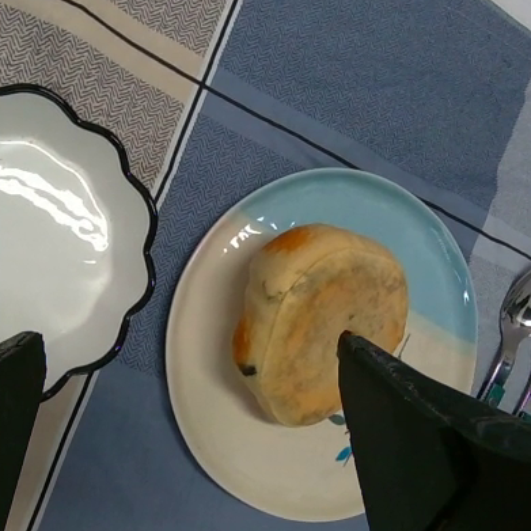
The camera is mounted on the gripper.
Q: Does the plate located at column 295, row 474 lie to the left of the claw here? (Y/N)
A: N
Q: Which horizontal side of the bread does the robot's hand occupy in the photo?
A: left
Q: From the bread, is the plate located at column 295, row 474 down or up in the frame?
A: down
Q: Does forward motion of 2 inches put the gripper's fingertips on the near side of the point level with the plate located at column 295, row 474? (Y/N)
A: N
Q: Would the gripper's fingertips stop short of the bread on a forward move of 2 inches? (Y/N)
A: Y
